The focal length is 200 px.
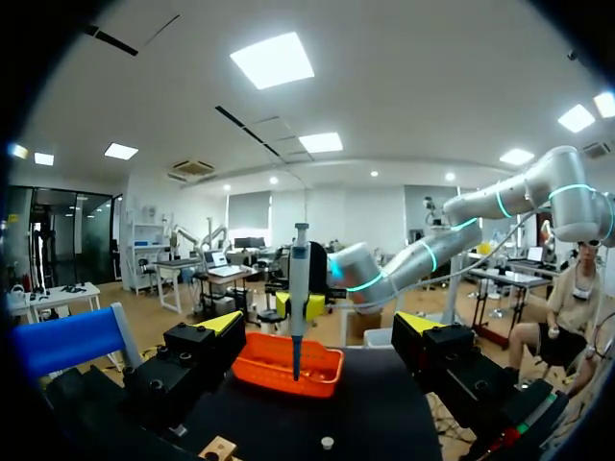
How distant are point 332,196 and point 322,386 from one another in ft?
16.92

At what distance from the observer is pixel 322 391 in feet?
1.22

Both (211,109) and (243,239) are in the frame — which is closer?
(211,109)

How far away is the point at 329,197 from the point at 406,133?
3039mm

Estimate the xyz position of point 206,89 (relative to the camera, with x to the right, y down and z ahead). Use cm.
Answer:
(-112.7, -152.3, 140.6)

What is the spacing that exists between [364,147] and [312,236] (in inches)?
111.96

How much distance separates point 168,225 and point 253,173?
2.46 meters

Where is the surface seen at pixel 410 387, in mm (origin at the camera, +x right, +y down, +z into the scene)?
(236, 374, 377)

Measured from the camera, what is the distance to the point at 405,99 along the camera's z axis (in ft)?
5.54

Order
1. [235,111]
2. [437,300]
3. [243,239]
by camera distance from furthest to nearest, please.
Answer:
[243,239]
[437,300]
[235,111]

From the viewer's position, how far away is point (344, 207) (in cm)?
525.1

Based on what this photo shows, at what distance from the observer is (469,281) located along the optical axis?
13.020ft

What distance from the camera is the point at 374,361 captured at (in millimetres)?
525

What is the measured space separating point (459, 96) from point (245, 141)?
9.836ft

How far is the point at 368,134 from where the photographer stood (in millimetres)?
2669

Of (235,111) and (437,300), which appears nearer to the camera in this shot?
(235,111)

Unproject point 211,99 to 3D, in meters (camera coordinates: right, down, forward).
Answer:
(-1.140, -1.521, 1.588)

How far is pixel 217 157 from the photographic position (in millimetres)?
3267

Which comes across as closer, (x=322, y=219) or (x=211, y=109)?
(x=211, y=109)

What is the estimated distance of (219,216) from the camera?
19.548ft

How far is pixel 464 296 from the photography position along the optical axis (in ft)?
10.03

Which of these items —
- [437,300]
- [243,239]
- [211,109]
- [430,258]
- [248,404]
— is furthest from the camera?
[243,239]

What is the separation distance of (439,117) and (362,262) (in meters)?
2.58
